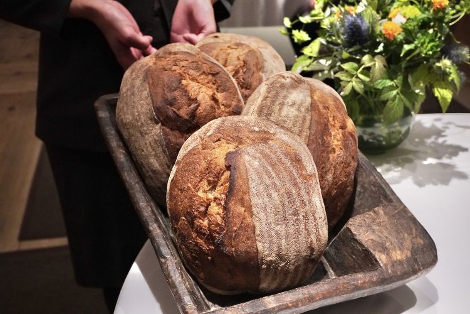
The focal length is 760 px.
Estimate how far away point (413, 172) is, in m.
1.408
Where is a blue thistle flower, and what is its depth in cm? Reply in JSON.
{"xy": [355, 30], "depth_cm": 135.2}
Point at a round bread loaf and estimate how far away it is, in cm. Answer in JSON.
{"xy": [247, 206], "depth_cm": 106.3}
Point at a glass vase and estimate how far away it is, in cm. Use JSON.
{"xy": [382, 132], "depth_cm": 143.1}
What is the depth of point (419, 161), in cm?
144.1
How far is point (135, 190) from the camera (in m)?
1.202
